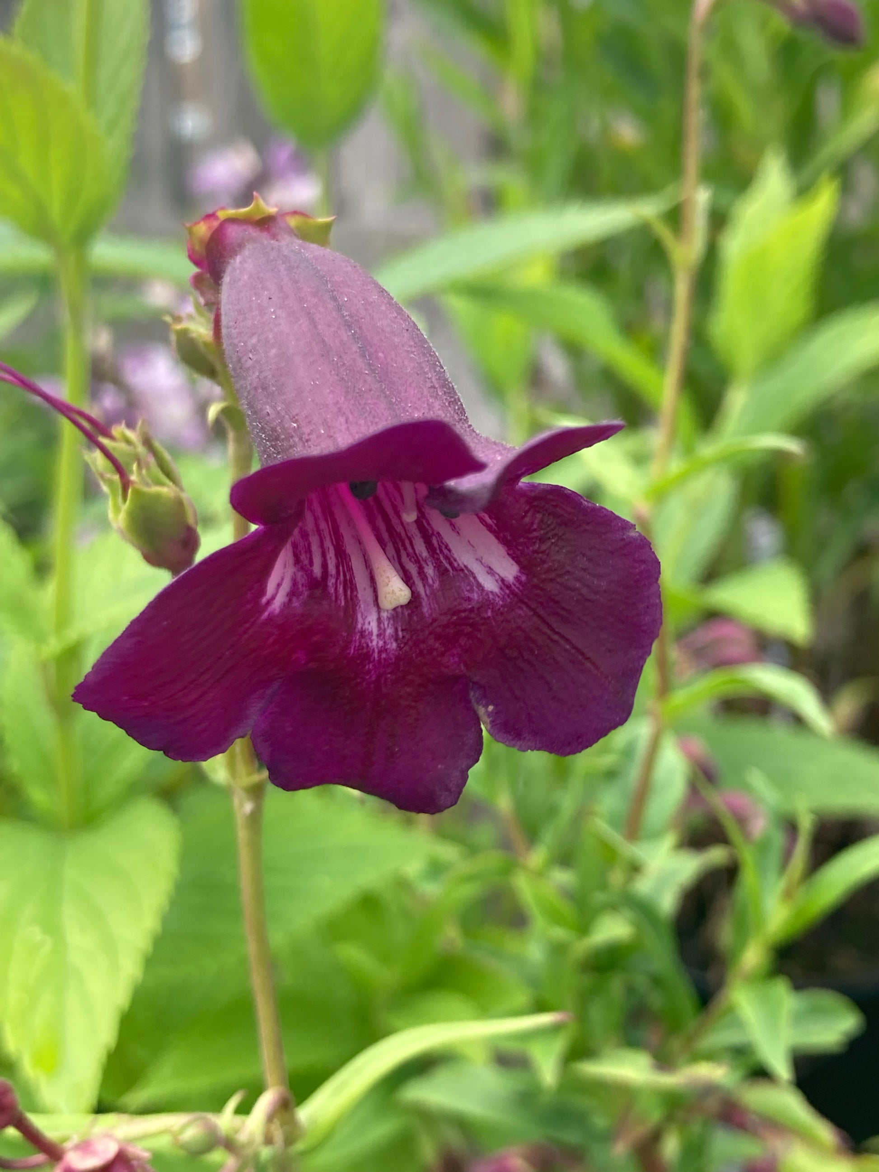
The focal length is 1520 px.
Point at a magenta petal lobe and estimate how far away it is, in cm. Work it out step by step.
Pixel: (373, 736)
Endpoints: (255, 727), (481, 745)
Size in the image = √((481 − 255)² + (745 − 727)²) = 227 px
Physical size ≈ 1.4 cm
Distance = focal length × physical size / size in the image = 1520 × 1.4 / 227 = 9.4 cm
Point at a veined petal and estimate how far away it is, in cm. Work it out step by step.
Pixel: (566, 623)
Endpoints: (548, 751), (580, 498)
Size in the image = √((580 − 548)² + (751 − 498)²) = 255 px
Physical size ≈ 1.6 cm
Distance = focal length × physical size / size in the image = 1520 × 1.6 / 255 = 9.5 cm
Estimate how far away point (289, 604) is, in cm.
9.4
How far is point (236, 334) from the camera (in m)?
0.092
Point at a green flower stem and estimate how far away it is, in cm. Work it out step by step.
Pixel: (249, 824)
Endpoints: (225, 373), (284, 1141)
Size in the image = √((284 − 225)² + (1141 − 373)²) = 770 px
Physical size ≈ 5.1 cm
Distance = focal length × physical size / size in the image = 1520 × 5.1 / 770 = 10.1 cm
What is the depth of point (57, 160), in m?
0.134
